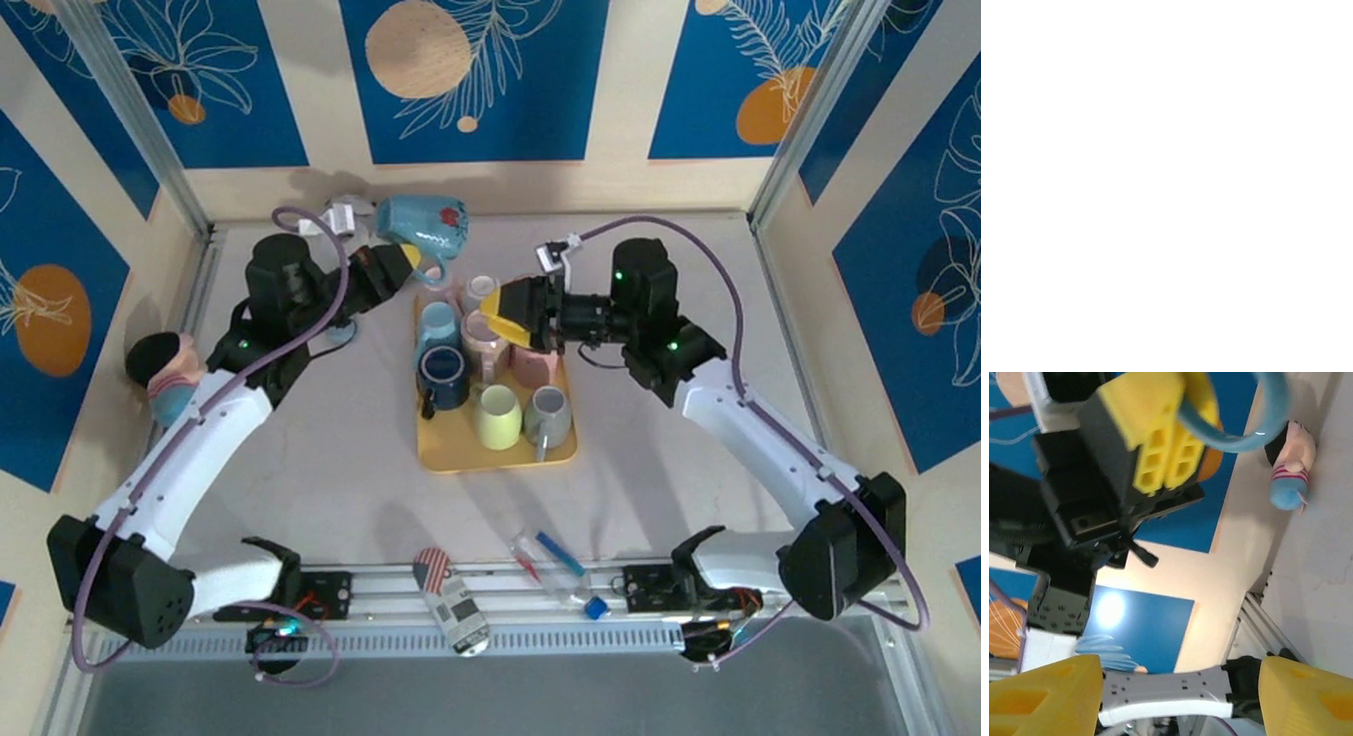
The separation between the fingertips and the mug handle located at (x=1264, y=419) measures 0.10 metres.
